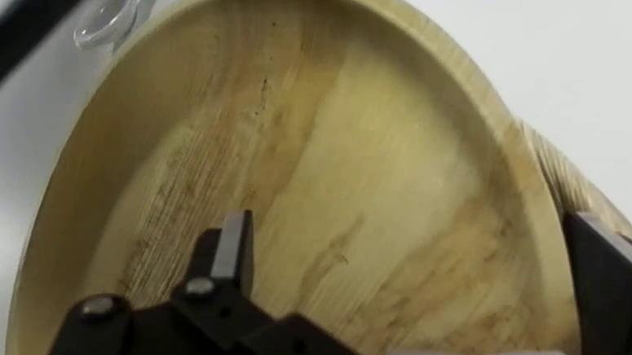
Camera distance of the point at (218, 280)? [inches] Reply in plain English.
Looking through the camera, the point at (218, 280) is about 4.8in away.
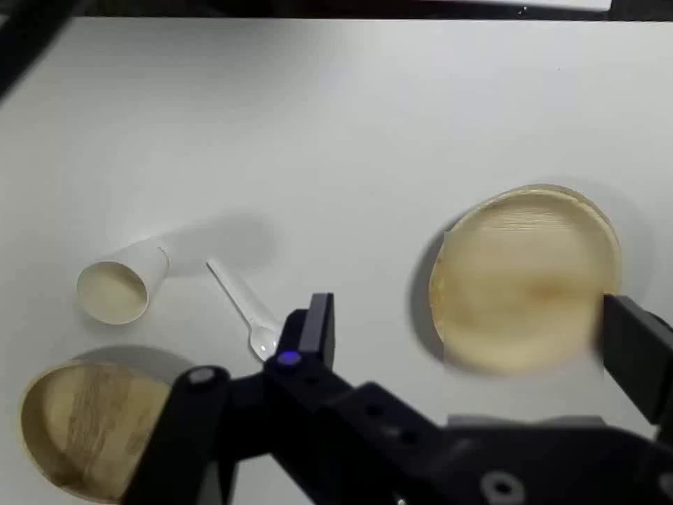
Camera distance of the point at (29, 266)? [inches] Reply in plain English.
Looking through the camera, the point at (29, 266) is about 25.9in away.
